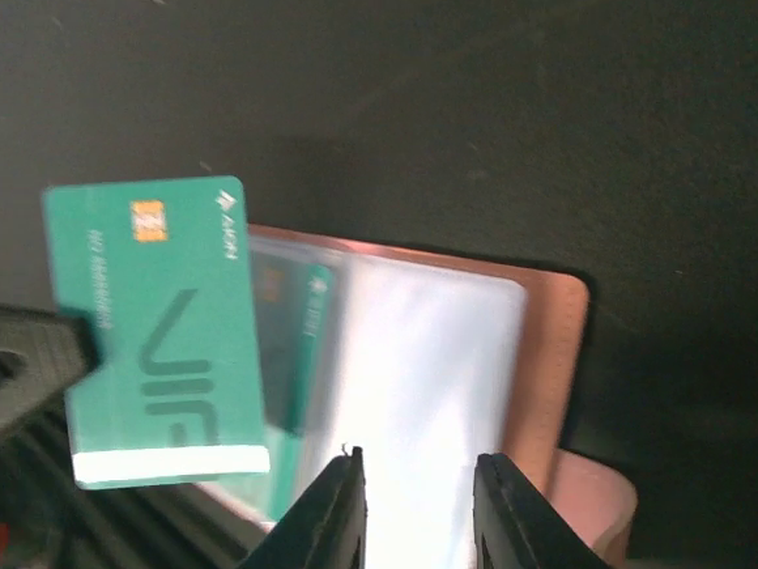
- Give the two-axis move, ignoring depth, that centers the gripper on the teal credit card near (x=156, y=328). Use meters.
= 0.073 left, 0.004 up
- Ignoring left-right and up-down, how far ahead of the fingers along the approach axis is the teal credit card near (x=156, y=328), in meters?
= 0.051
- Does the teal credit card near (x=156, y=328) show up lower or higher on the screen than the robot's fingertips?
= higher
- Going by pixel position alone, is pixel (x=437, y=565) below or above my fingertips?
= below
